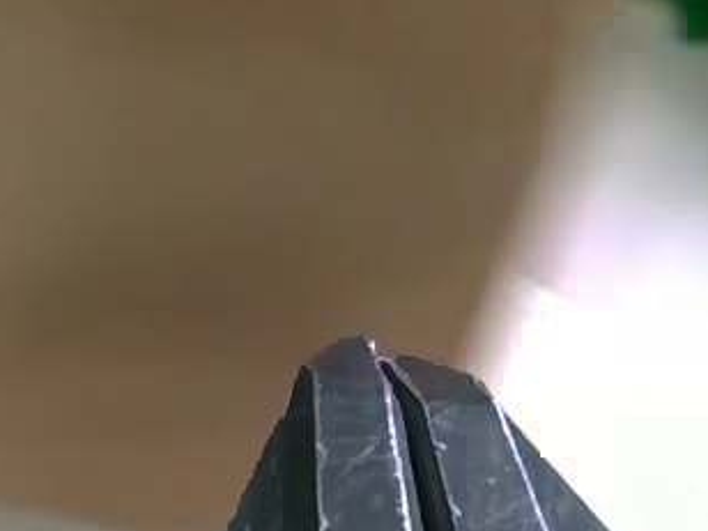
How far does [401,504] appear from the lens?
67mm

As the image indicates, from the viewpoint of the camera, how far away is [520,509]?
69mm

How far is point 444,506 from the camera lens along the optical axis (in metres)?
0.068

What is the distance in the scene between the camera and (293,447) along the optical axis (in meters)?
0.073

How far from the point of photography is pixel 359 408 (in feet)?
0.250

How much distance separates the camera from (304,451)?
7.2 centimetres

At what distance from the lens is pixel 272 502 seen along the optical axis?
7.0 cm
